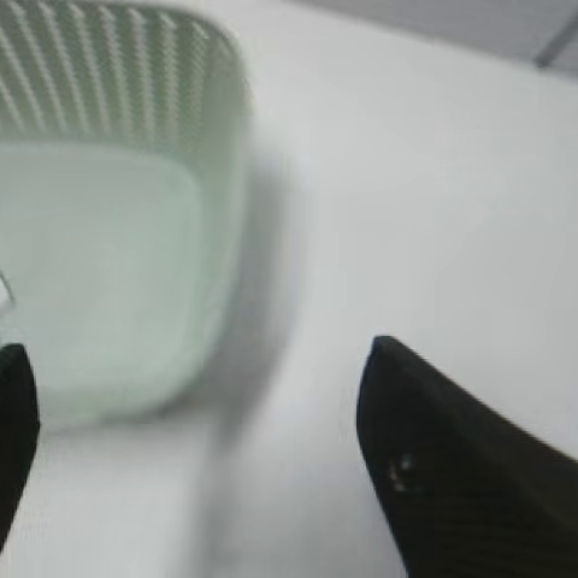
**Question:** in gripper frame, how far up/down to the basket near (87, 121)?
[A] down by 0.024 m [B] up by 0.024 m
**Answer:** B

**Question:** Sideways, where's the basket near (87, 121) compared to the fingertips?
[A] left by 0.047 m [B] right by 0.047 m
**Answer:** A

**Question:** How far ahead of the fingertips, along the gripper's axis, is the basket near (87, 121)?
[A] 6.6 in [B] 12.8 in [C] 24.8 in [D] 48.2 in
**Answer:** A

